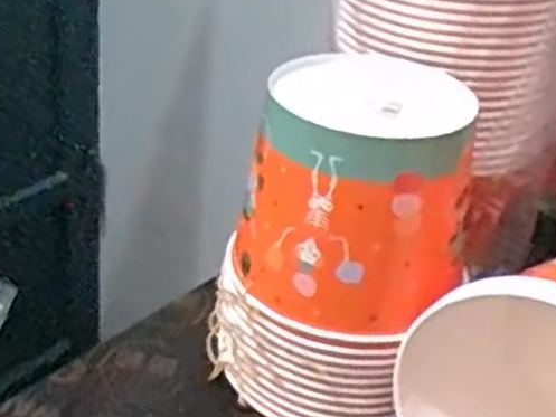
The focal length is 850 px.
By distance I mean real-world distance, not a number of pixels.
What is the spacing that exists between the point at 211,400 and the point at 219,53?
3.349ft

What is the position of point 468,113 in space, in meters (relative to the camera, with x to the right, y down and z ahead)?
(0.117, -0.060, 0.540)

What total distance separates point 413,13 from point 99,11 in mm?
1019

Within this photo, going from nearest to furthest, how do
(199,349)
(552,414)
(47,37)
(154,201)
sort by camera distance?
(552,414) < (199,349) < (47,37) < (154,201)

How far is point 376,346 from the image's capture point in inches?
21.60

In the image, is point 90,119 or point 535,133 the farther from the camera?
point 90,119

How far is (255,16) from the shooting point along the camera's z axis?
5.109 feet

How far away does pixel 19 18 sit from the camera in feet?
4.598

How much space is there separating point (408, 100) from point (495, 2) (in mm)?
103

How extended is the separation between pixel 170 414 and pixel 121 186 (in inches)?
42.76

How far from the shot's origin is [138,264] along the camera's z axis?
66.31 inches

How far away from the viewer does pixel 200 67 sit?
5.145 ft

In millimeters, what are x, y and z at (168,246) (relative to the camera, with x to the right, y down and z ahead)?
(-217, 75, 1671)

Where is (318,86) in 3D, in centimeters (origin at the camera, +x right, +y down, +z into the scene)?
(2.6, -8.0, 55.9)

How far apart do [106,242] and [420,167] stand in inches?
49.66

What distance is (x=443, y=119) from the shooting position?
0.539 metres

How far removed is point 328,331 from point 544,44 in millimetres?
250

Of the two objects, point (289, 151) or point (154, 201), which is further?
point (154, 201)

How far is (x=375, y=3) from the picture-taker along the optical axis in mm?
612

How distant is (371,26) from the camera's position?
24.51 inches

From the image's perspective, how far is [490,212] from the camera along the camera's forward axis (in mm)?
666

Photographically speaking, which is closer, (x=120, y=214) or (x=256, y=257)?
(x=256, y=257)

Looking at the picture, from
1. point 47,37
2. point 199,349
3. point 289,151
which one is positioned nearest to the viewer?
point 289,151
